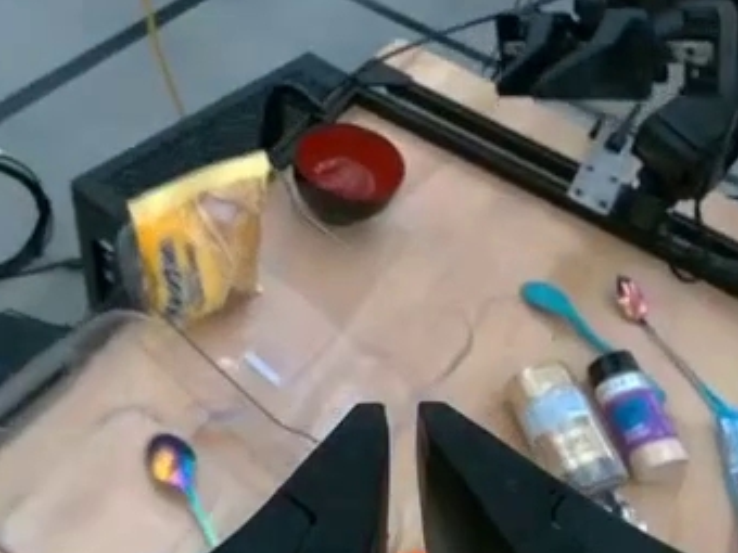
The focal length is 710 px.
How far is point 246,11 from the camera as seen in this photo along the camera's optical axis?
8.226 ft

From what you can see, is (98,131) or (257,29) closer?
(98,131)

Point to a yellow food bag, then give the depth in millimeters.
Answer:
(192,239), 542 millimeters

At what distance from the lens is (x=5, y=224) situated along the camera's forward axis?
1631mm

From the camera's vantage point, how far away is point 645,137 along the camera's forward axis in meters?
0.770

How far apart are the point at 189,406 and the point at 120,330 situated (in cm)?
9.4

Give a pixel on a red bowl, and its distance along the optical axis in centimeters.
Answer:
(348, 172), 73.7 centimeters

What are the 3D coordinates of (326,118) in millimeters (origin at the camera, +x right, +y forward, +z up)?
(-50, 808, 180)

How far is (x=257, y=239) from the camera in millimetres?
591

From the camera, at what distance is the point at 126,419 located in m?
0.539

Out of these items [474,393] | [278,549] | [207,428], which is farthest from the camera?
[474,393]

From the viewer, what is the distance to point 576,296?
74.6 centimetres

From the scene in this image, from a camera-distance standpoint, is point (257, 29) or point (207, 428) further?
point (257, 29)

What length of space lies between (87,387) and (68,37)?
6.543 feet

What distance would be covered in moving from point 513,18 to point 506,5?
2604mm

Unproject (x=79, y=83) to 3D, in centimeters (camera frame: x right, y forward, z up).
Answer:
(-86.7, 207.0, 57.6)

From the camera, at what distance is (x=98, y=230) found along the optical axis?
3.508 feet

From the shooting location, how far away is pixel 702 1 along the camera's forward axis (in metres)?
0.452

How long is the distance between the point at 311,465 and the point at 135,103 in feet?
7.113
